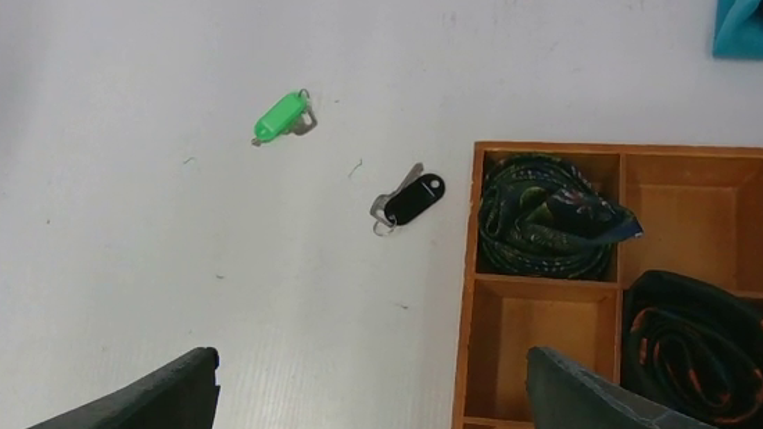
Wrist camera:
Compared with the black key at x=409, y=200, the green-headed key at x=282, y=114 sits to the left in the photo.
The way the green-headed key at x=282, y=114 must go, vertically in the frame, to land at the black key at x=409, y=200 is down.
